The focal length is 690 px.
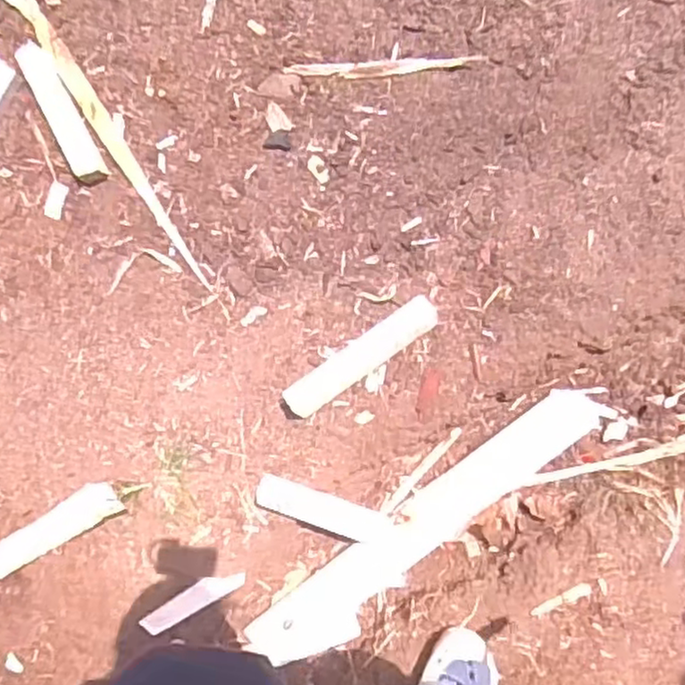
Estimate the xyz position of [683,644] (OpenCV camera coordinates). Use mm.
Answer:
(558, 493, 1146)

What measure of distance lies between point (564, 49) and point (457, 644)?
42.22 inches

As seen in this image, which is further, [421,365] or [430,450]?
[430,450]

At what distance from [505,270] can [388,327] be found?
9.07 inches

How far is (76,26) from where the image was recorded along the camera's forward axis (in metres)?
1.382

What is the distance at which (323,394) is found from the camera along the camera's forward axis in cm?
120.4

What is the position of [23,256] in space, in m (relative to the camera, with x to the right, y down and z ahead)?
(-0.603, -0.162, 1.296)

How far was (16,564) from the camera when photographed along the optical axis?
134.6cm

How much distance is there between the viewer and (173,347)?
122.6 cm

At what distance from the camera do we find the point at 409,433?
50.08 inches

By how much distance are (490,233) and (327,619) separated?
79.2 cm

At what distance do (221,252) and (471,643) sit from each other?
2.620 ft

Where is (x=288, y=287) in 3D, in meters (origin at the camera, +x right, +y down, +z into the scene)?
(-0.096, -0.100, 1.239)

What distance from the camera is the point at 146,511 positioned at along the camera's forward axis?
1.243 m

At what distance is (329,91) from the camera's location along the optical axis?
1.279 meters

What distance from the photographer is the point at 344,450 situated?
1.242m

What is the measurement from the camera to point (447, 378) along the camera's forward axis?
1.237 meters

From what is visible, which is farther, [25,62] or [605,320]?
[25,62]

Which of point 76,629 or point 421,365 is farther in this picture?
point 76,629

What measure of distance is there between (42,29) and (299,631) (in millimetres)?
1317

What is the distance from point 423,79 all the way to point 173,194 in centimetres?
51.2
